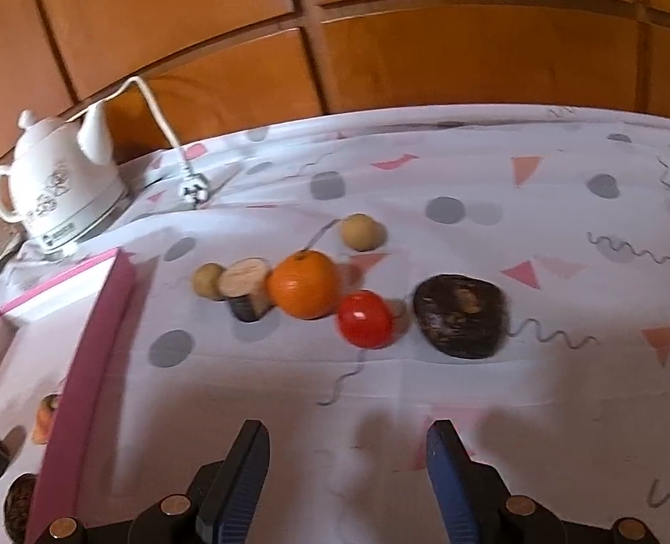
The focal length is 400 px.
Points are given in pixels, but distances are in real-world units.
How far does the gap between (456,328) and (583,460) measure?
8.4cm

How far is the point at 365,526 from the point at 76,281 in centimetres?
31.6

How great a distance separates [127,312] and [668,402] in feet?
1.133

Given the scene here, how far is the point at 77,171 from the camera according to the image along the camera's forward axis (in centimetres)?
39.3

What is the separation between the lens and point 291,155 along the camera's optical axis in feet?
1.409

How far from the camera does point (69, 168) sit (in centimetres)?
38.4

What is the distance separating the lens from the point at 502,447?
14.1 cm

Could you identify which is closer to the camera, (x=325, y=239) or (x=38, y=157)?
(x=325, y=239)

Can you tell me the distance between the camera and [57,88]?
1.525ft

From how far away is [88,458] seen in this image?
17.2 cm

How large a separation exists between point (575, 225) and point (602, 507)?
0.199 m

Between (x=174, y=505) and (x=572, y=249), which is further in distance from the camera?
(x=572, y=249)

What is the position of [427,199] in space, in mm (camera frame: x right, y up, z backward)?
(71, 58, -301)

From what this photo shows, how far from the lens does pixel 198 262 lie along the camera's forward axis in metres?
0.295

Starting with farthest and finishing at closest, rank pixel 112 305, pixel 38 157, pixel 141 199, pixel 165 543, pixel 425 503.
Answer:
pixel 141 199, pixel 38 157, pixel 112 305, pixel 425 503, pixel 165 543

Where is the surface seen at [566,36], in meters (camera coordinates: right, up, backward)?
(0.245, 0.268, -0.323)

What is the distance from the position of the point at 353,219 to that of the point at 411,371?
0.397ft

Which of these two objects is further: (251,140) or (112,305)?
(251,140)

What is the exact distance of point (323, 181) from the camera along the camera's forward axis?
0.326m

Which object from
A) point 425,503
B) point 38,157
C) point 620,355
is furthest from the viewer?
point 38,157

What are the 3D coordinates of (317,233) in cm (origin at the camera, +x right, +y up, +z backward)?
(-1.3, 2.8, -29.3)

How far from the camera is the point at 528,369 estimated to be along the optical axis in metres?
0.168

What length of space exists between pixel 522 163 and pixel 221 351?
0.840 ft
